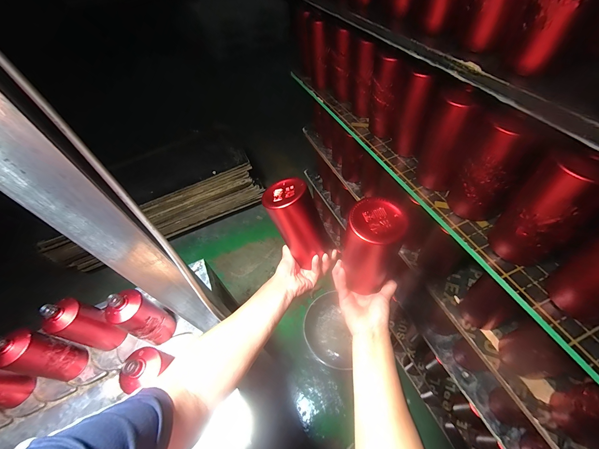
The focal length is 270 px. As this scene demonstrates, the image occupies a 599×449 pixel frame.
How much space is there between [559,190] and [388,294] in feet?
0.87

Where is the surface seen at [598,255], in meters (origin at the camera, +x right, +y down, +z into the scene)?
(0.358, 0.037, 0.320)

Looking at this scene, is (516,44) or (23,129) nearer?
(23,129)

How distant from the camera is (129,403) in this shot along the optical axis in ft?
0.92

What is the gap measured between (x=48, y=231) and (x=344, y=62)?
65.65 inches

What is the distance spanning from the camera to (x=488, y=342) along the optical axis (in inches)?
21.86

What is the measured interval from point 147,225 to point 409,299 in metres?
0.81

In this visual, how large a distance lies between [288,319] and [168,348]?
30.03 inches

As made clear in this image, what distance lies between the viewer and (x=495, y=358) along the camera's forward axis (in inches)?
21.04

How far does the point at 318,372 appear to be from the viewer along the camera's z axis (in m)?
1.25

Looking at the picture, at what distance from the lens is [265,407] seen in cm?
122.4

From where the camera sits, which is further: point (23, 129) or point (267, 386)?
point (267, 386)

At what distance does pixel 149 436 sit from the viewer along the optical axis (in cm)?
26.4

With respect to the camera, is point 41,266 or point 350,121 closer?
point 350,121

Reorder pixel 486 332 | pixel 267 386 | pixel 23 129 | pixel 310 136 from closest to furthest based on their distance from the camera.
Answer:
pixel 23 129
pixel 486 332
pixel 310 136
pixel 267 386

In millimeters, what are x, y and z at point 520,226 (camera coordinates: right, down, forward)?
(309, 3, 374)

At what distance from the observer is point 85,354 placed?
2.346 feet

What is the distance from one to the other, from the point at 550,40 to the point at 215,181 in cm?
151.0

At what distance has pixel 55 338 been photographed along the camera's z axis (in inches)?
25.74

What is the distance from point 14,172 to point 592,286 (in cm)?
61.1

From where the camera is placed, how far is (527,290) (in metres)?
0.39

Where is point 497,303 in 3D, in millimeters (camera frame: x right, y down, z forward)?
(381, 152, 515)

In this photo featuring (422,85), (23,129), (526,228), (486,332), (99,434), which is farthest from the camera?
(486,332)
